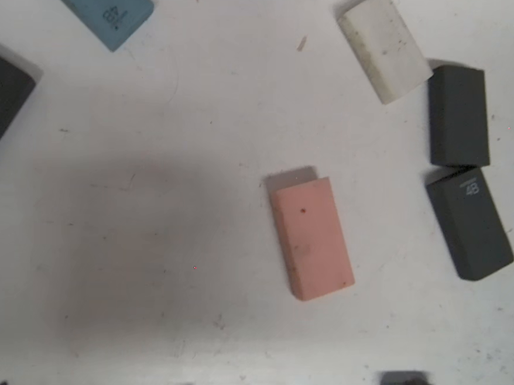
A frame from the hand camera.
* **the white eraser near (379,35) real width:** 0.03 m
